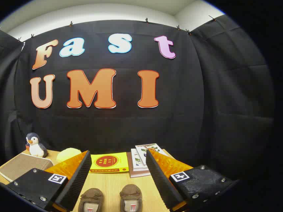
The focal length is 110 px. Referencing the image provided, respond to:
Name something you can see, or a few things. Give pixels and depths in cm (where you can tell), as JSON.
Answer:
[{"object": "penguin plush", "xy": [35, 144], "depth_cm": 38.4}, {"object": "table", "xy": [108, 186], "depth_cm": 36.0}, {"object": "brown board", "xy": [24, 167]}, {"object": "yellow book", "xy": [108, 163], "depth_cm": 49.7}]

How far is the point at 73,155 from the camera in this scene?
17.53 inches

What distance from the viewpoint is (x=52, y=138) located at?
634mm

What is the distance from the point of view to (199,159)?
868 millimetres

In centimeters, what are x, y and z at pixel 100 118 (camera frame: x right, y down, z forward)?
(-29.1, 9.9, 72.4)

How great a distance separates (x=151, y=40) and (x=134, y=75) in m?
0.433

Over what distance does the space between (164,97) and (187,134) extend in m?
0.438

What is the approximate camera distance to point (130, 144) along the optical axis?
31.09 inches

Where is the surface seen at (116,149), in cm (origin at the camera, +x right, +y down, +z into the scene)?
(-18.3, 39.2, 76.3)

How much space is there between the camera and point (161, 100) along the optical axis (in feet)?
2.746

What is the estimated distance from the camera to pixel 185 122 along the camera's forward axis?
0.886 m

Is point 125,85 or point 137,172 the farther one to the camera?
point 125,85

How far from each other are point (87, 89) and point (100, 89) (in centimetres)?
9.1

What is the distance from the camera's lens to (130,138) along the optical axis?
789mm

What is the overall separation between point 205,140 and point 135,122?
696mm

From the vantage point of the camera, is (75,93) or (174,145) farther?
(174,145)

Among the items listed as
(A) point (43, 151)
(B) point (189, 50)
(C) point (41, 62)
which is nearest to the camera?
(A) point (43, 151)

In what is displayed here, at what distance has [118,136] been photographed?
0.764 m
